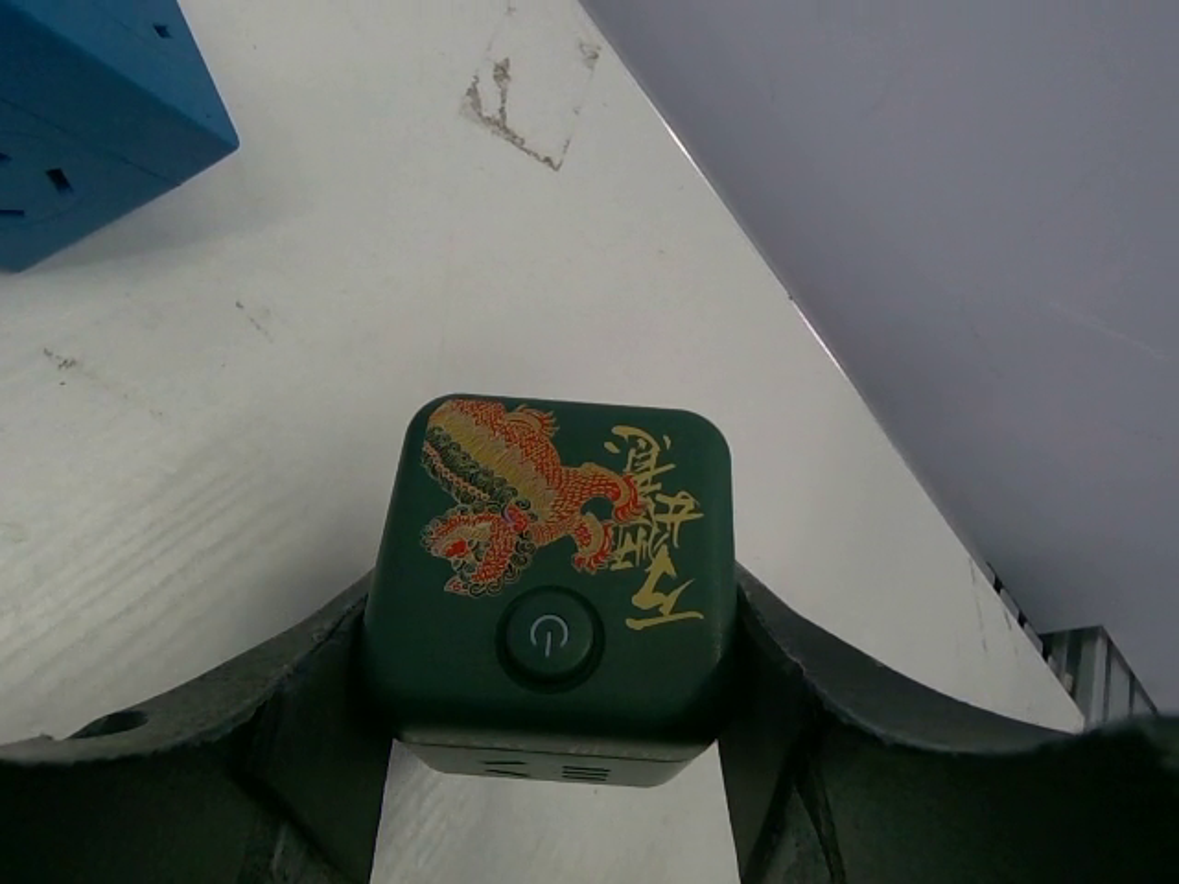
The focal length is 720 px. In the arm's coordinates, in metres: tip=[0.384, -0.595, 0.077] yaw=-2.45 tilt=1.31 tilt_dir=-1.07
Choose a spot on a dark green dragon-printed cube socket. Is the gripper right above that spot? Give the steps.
Dark green dragon-printed cube socket: pixel (562, 535)
Where the gripper would land: (561, 566)
Gap right in the picture ≈ -0.022 m
Gap up in the picture ≈ -0.005 m (measured parallel to the ground, though from here the point appears above the landing spot)
Picture right, in the arm's axes = (cos(yaw), sin(yaw)) = (cos(-2.45), sin(-2.45)) = (-0.770, -0.638)
Picture up, in the arm's axes = (-sin(yaw), cos(yaw)) = (0.638, -0.770)
Move = gap right * picture right + gap up * picture up = -0.022 * (-0.770, -0.638) + (-0.005) * (0.638, -0.770) = (0.014, 0.018) m
Goal = tip + move = (0.384, -0.595) + (0.014, 0.018) = (0.398, -0.577) m
Length of the move = sqrt(0.014^2 + 0.018^2) = 0.023 m
Lined up (within 0.02 m)? 0.023 >= 0.02, so no
